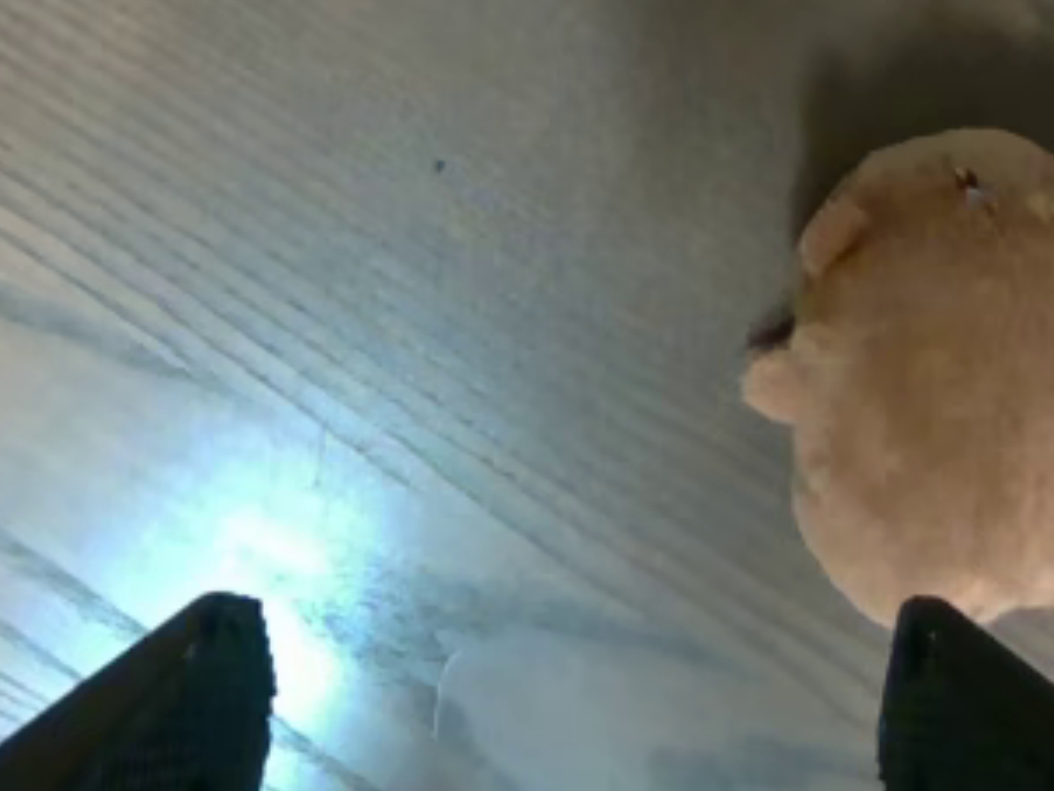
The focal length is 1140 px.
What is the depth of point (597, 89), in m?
0.295
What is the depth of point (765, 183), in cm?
29.8
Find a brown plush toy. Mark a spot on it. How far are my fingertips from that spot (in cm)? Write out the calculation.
Where the fingertips would meet: pixel (547, 656), depth ~ 9.5 cm
Brown plush toy: pixel (964, 390), depth ~ 21.9 cm
Ahead = object depth - fingertip depth = 21.9 - 9.5 = 12.4 cm
Right of the fingertips ~ 7.9 cm
Down from the fingertips ~ -0.7 cm
Total distance = sqrt(ahead**2 + right**2 + down**2) = sqrt(12.4**2 + 7.9**2 + (-0.7)**2) = 14.7 cm
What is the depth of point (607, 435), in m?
0.300
